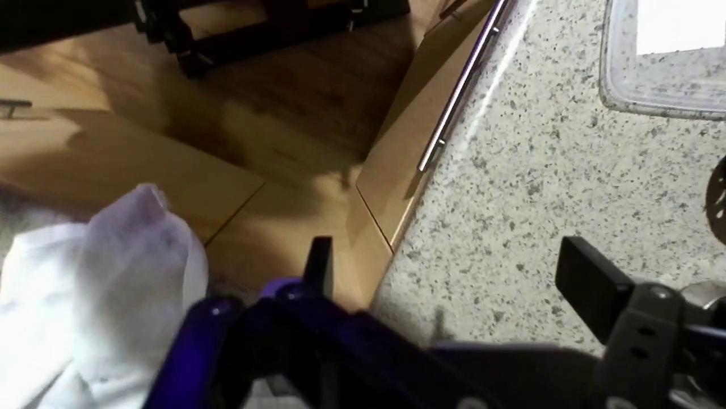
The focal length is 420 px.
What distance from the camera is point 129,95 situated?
1.18 m

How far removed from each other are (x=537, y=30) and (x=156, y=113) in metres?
1.13

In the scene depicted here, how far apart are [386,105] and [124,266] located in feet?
3.33

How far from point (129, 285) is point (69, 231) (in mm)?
67

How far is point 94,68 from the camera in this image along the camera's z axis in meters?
1.16

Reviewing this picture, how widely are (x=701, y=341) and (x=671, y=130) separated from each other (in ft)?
1.21

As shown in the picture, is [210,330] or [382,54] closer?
[210,330]

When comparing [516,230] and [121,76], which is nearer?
[516,230]

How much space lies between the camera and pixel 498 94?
0.38 m

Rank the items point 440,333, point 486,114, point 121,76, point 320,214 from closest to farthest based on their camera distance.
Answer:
point 486,114
point 440,333
point 320,214
point 121,76

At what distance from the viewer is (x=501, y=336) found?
0.42 m

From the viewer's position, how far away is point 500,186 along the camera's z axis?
394 millimetres

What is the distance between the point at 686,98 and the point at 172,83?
1187 millimetres

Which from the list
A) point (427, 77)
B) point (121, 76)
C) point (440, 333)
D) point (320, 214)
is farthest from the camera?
point (121, 76)

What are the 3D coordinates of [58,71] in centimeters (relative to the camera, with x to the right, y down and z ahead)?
(-85.4, -37.1, 115.8)

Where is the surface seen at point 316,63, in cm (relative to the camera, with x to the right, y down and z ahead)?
(-14.6, -41.2, 121.5)

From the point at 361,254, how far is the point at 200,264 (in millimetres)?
352

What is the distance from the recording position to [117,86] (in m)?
1.18

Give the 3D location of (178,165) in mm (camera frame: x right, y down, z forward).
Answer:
(-391, -84, 870)

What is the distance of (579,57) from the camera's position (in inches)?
14.83

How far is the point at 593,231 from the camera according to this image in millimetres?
411

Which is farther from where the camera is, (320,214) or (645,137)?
(320,214)

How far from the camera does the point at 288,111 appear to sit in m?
1.23
